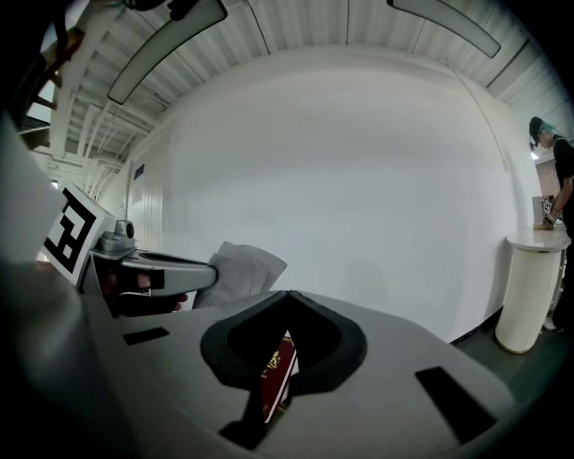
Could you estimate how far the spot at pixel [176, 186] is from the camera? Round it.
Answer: about 85 cm
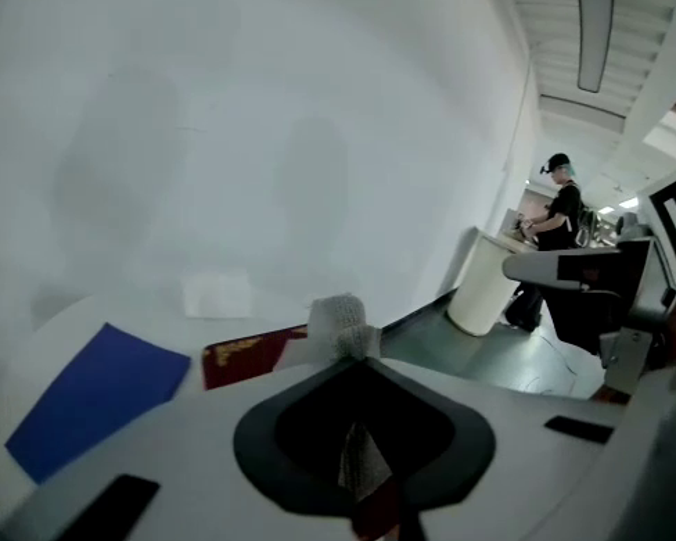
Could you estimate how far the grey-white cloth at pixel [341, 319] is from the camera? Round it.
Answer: about 12 cm
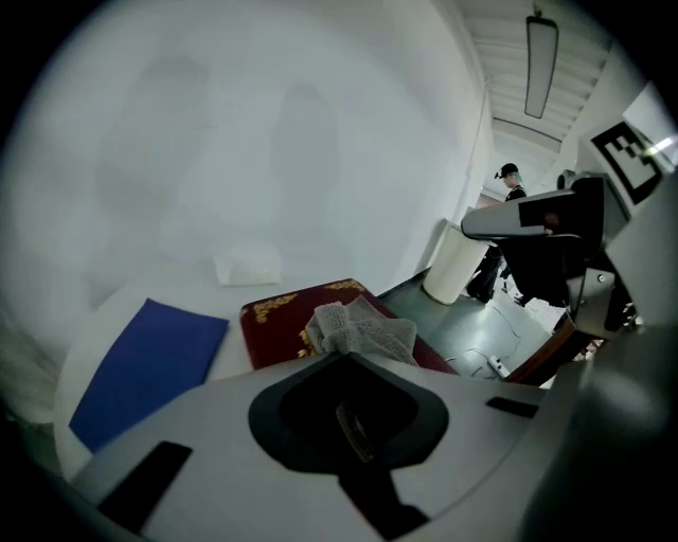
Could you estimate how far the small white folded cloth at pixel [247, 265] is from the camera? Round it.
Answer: about 24 cm
